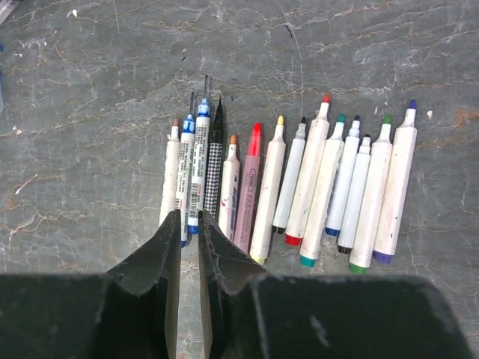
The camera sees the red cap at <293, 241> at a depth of 0.237 metres.
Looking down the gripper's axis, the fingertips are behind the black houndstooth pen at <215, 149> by 0.097 metres.
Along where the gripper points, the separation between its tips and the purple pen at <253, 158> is 0.086 metres.
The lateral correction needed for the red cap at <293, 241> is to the right.
